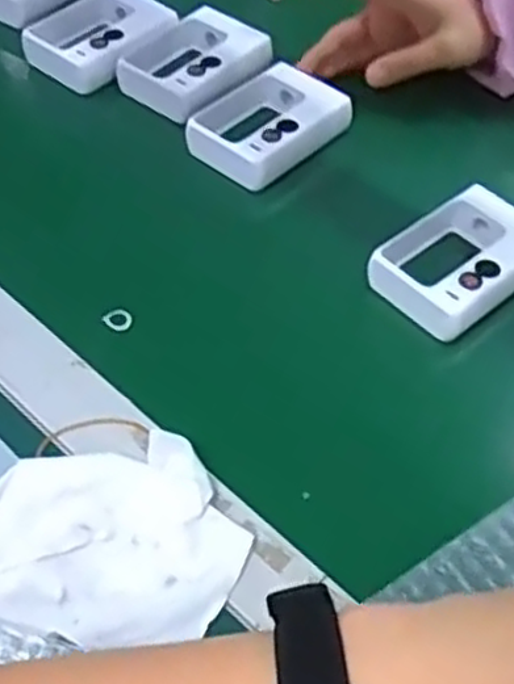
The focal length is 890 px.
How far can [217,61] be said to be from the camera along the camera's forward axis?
23.79 inches

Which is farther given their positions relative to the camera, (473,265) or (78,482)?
(473,265)

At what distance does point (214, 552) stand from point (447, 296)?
0.19m

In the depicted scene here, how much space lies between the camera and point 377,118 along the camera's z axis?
0.61 meters

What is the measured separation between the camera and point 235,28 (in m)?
0.63

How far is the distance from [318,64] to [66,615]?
0.41m

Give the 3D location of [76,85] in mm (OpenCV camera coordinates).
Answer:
(-121, -173, 605)

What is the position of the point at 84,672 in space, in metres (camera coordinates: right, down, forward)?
(-0.056, 0.109, 0.292)

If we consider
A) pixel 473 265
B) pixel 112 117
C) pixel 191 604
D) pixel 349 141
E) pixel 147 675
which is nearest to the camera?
pixel 147 675

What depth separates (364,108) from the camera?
60.8cm

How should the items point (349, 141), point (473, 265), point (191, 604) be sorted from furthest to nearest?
point (349, 141)
point (473, 265)
point (191, 604)

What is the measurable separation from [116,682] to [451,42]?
464 millimetres

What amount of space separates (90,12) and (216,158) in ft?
0.60

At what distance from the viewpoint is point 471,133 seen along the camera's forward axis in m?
0.61

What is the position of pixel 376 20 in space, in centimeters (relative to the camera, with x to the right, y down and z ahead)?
(8.2, -22.0, 60.7)

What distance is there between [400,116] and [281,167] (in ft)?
0.35

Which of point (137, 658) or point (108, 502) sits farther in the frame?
point (108, 502)

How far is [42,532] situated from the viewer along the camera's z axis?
1.274 feet

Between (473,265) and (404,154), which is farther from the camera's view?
(404,154)

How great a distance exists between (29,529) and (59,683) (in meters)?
0.11

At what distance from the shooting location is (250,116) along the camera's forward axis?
60.7cm

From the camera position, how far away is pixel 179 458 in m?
0.41

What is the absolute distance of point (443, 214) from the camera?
0.52m
